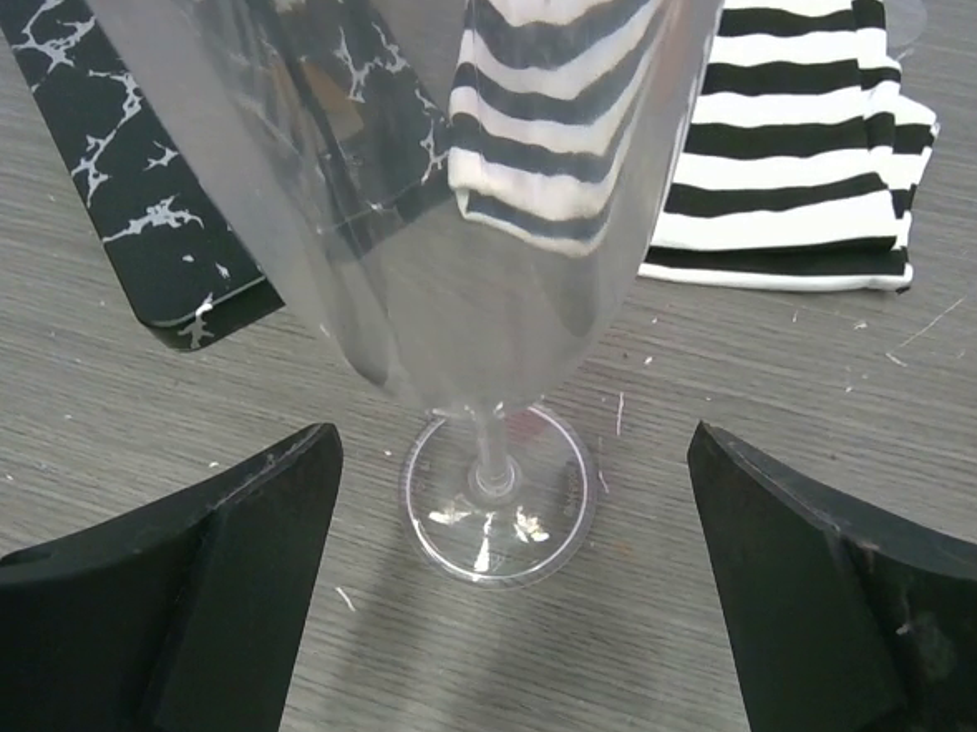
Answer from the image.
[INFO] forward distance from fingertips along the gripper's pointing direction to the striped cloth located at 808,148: 6.6 inches
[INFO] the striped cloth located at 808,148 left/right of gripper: right
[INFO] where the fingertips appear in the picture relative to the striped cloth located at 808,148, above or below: below
